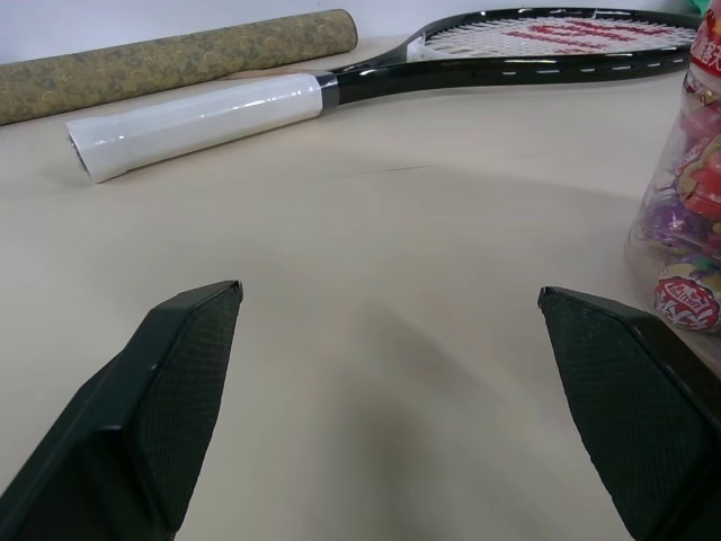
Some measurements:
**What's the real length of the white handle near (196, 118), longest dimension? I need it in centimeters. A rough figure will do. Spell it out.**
sixteen centimetres

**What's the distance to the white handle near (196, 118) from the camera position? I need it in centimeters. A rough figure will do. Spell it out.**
twenty-six centimetres

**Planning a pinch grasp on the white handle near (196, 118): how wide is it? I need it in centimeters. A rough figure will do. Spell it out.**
three centimetres

